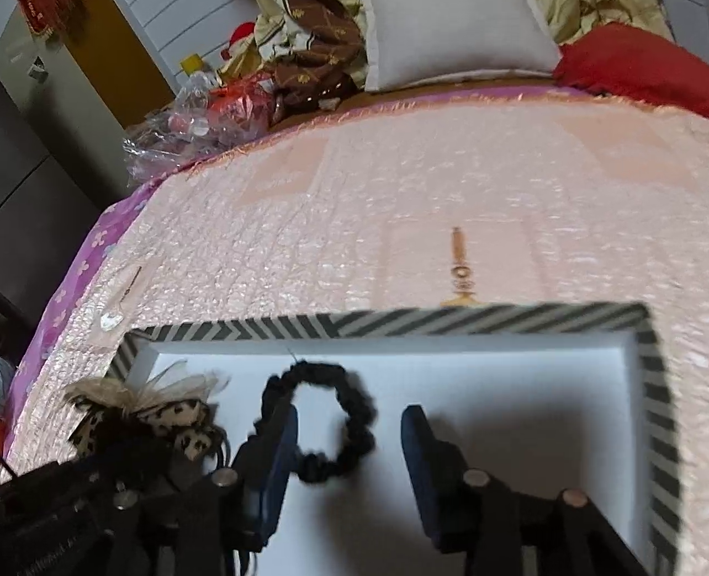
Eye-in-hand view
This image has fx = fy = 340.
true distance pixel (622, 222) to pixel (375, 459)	0.220m
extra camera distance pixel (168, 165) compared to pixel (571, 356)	0.525m
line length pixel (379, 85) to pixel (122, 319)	0.617m
